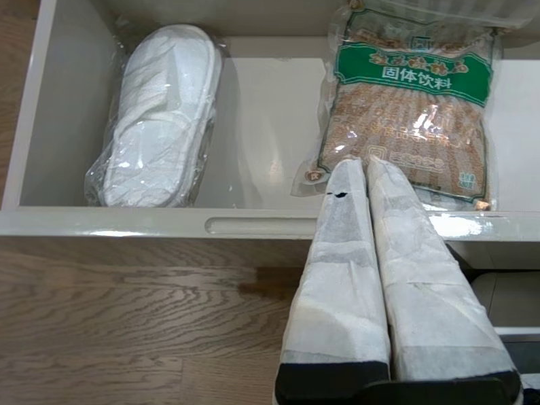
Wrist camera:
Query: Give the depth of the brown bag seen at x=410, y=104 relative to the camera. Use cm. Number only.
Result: 49.6
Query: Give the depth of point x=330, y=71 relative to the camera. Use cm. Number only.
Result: 55.9
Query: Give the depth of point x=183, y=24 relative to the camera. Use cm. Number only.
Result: 57.9
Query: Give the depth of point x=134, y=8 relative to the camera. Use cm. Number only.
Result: 55.6
